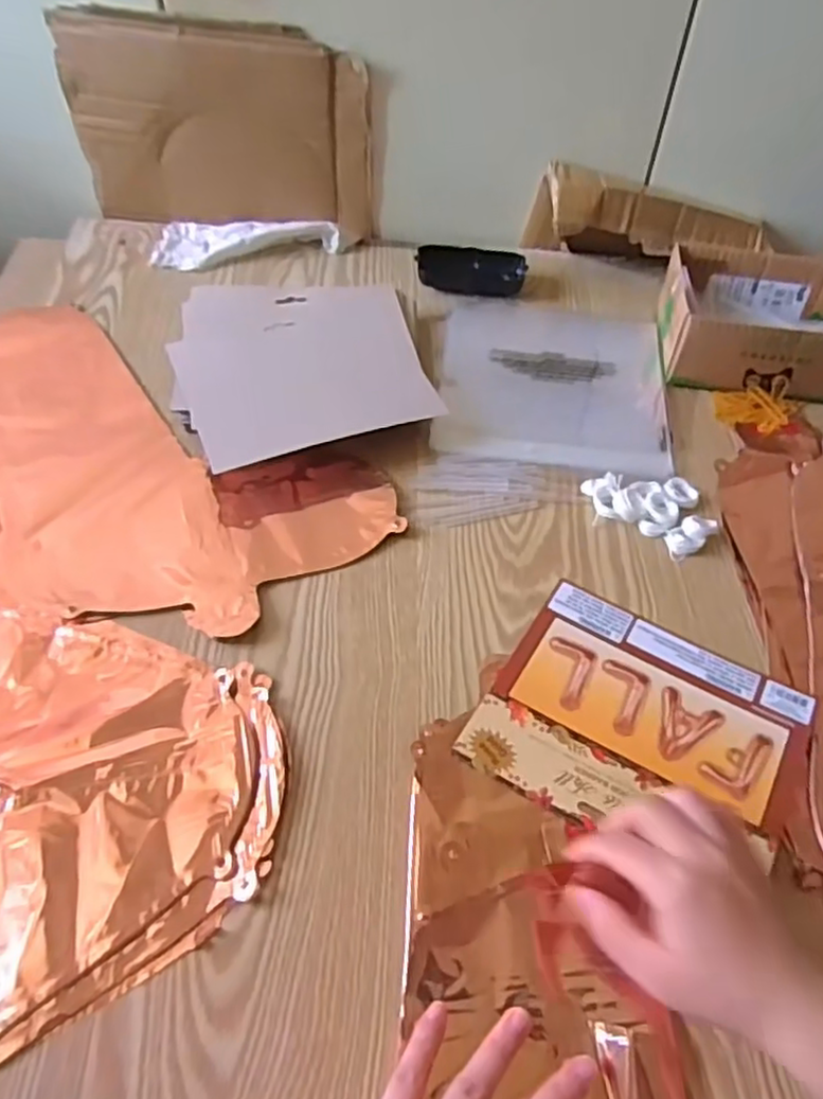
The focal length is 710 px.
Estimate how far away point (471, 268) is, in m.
0.712
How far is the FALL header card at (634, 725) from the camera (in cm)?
45.7
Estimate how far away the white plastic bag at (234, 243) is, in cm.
72.6
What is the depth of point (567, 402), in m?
0.644
